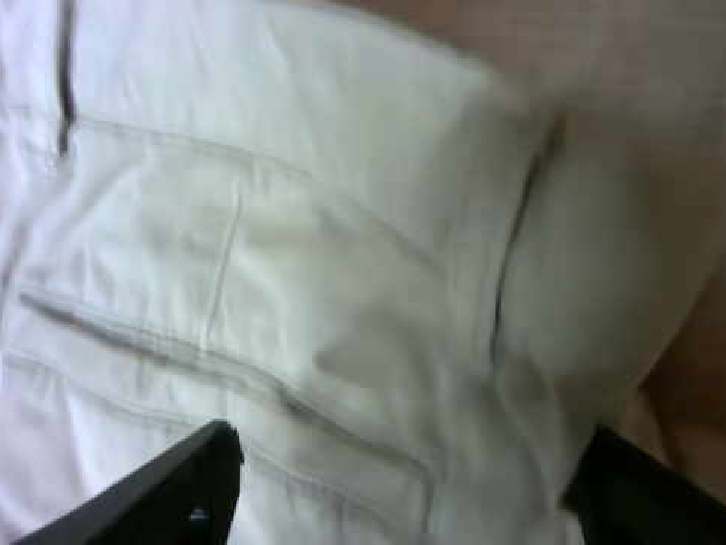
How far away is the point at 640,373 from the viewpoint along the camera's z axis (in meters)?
0.098

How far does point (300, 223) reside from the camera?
0.415ft

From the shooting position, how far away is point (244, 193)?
0.437 ft

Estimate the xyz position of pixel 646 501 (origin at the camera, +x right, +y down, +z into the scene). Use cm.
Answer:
(3.9, 3.2, 6.4)

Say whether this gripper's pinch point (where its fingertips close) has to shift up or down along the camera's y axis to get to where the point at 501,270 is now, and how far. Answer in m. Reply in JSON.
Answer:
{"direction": "up", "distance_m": 0.035}

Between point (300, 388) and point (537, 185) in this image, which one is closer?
point (537, 185)

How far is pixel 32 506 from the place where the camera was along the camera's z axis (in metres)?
0.182

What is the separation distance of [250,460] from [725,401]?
115mm

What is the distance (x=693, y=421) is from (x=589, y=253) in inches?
1.67

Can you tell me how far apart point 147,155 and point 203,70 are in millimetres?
30

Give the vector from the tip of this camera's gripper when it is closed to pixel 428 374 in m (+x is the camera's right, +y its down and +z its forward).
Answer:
(0.007, -0.011, 0.018)

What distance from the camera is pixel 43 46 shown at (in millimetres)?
159

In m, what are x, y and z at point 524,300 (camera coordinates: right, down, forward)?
(0.035, 0.006, 0.103)

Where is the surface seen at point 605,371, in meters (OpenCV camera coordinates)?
(0.051, 0.021, 0.099)

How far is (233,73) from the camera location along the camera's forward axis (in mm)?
132

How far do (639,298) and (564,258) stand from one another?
0.055 ft

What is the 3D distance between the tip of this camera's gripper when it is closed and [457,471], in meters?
0.023

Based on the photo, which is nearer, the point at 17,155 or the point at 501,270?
the point at 501,270

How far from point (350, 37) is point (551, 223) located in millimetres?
65

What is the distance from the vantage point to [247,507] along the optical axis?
136mm

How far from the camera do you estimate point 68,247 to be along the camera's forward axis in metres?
0.163

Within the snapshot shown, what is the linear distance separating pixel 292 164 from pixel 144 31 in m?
0.061

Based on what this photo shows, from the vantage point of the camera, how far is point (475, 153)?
4.24 inches

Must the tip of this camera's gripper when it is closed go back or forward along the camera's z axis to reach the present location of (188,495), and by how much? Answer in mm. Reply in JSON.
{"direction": "back", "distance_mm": 18}

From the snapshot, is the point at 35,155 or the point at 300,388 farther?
the point at 35,155

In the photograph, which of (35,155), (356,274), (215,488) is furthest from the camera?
(35,155)

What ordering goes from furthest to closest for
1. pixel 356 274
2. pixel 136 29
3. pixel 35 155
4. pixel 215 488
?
1. pixel 35 155
2. pixel 136 29
3. pixel 356 274
4. pixel 215 488
